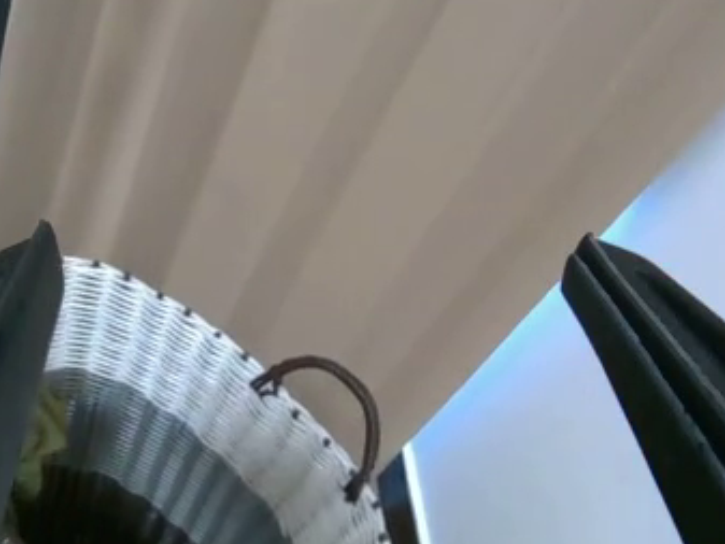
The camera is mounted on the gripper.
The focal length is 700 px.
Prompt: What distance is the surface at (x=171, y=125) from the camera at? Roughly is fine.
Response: 79 centimeters

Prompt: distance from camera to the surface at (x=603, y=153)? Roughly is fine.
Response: 89 centimeters

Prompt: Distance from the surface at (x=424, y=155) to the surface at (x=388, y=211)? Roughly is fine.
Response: 9 centimeters

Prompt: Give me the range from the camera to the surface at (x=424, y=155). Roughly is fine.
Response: 92 centimeters

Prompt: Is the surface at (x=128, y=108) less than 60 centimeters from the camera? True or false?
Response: False

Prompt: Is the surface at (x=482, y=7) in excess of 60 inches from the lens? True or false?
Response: False

